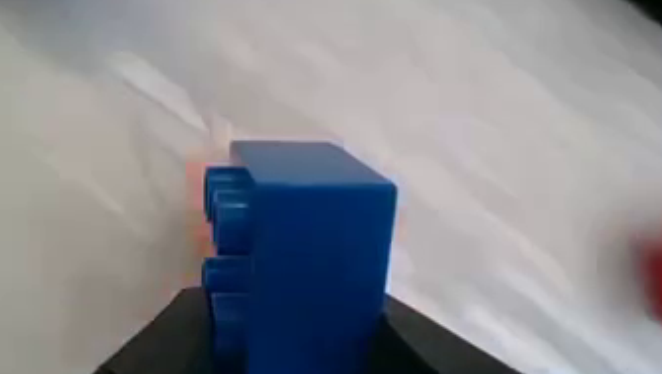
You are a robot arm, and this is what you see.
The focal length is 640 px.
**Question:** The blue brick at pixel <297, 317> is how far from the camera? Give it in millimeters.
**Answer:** around 89 mm

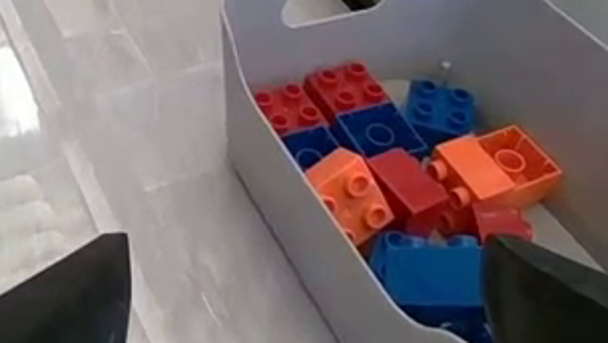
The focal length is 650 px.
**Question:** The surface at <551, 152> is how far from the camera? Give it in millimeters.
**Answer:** around 304 mm

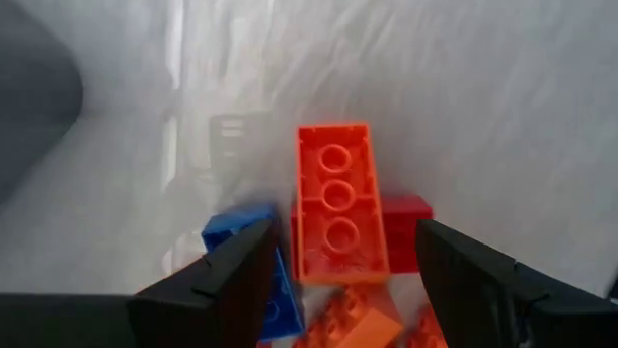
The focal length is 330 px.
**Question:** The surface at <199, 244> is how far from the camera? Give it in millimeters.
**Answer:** around 171 mm

